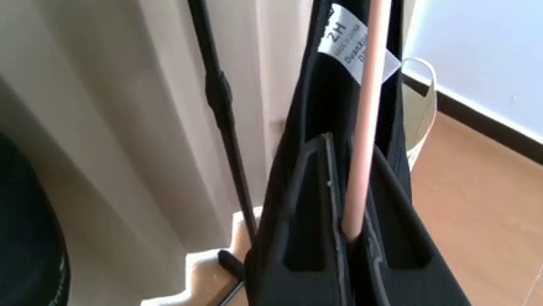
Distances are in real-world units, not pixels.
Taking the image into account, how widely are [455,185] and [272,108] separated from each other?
76.0cm

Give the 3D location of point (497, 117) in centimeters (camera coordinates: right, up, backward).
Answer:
(86.0, 13.8, -146.2)

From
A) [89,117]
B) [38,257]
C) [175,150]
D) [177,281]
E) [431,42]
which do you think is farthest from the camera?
[431,42]

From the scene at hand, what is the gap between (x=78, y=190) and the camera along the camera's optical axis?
2.345 ft

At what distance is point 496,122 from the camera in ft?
4.75

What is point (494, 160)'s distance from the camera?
4.624 feet

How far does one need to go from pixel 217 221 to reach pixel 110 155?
1.459 feet

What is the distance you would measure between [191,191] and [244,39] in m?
0.36

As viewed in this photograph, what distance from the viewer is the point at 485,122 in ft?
4.86

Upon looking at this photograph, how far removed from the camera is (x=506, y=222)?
124.1 centimetres

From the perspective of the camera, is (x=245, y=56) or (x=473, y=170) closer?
(x=245, y=56)

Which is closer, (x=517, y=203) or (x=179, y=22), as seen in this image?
(x=179, y=22)

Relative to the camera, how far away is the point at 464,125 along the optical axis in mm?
1537

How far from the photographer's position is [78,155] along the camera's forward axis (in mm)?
675

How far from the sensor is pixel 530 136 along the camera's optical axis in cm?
138.5

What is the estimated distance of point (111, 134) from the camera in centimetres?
69.7

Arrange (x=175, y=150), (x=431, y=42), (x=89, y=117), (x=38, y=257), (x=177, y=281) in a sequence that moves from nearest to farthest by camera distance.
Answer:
(x=38, y=257) → (x=89, y=117) → (x=175, y=150) → (x=177, y=281) → (x=431, y=42)

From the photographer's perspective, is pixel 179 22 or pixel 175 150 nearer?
pixel 179 22

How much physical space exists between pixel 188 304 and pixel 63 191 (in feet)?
2.05

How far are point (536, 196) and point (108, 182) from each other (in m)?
1.31

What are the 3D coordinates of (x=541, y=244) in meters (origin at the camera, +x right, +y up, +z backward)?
(0.842, -0.286, -1.174)

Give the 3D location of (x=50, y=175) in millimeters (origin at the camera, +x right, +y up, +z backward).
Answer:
(-341, -35, -657)

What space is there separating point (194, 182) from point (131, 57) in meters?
0.36
